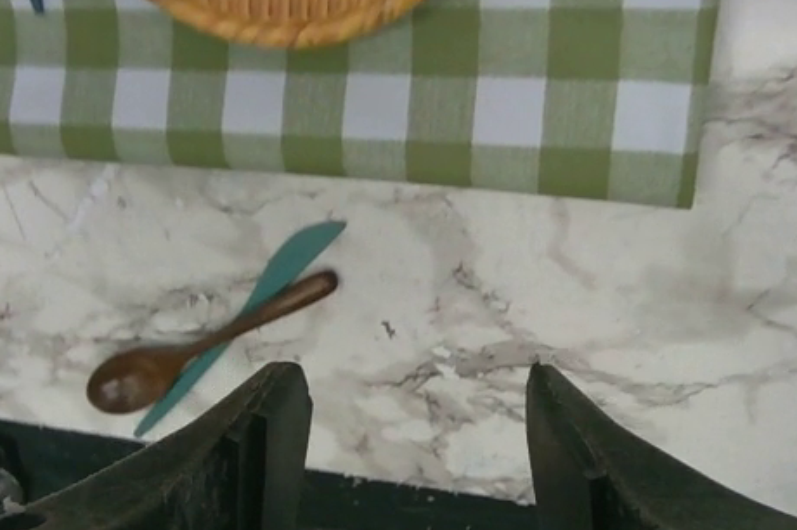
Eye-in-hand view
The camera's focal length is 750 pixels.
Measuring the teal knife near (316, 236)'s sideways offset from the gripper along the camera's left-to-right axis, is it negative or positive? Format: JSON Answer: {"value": "negative"}
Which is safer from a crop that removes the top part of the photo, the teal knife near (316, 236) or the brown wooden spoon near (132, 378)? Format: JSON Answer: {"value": "the brown wooden spoon"}
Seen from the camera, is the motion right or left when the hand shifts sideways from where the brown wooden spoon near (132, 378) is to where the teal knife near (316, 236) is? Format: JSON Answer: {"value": "right"}
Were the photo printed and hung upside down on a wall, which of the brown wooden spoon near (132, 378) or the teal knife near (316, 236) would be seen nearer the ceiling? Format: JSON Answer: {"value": "the brown wooden spoon"}
